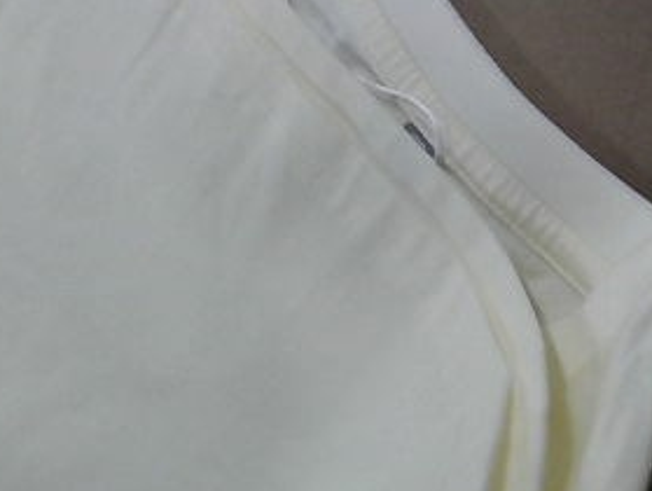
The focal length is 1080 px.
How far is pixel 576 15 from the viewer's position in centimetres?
27.6

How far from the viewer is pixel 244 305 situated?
1.034 feet

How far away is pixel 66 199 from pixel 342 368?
10.6cm

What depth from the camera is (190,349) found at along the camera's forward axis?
322 millimetres

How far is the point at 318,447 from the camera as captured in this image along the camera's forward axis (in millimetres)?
301

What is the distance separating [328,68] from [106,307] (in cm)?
10.0

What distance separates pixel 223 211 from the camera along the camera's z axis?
0.319 metres

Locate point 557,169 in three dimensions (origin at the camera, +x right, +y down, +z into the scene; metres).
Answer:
(0.060, -0.020, 0.276)

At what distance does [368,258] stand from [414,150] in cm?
3.2

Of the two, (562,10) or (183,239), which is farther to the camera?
(183,239)

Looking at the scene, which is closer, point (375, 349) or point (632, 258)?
point (632, 258)

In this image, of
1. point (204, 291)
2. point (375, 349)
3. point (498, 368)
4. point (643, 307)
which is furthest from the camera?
point (204, 291)

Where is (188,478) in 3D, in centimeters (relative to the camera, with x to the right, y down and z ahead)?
(-3.9, 6.7, 32.0)

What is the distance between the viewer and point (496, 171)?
28.3cm

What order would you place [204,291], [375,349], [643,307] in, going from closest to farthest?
1. [643,307]
2. [375,349]
3. [204,291]

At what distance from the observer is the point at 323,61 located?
0.305 metres

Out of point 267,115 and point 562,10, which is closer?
point 562,10

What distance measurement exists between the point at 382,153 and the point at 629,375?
98 millimetres

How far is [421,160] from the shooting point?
29.2 centimetres

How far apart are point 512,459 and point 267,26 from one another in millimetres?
145

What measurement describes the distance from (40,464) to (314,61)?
0.489ft

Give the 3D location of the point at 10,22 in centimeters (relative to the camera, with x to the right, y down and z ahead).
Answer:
(-10.0, -7.2, 36.0)

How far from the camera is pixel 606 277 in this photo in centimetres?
26.7
